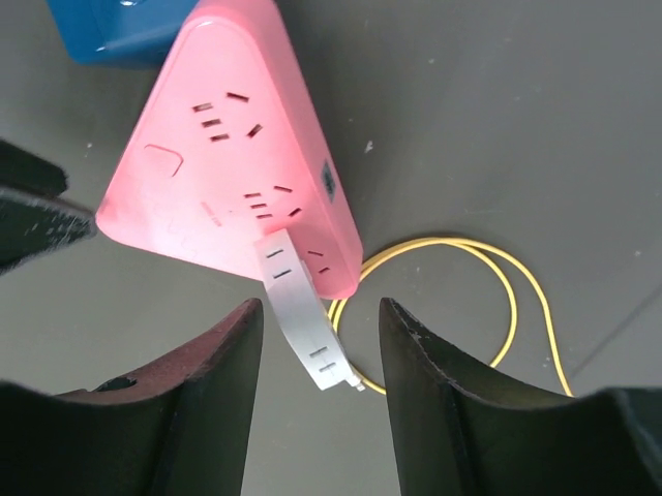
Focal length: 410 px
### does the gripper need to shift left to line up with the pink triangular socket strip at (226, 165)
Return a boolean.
True

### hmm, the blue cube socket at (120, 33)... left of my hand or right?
Left.

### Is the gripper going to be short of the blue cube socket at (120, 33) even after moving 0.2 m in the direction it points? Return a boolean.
False

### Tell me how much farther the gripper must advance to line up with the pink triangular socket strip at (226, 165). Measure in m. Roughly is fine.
0.05 m.

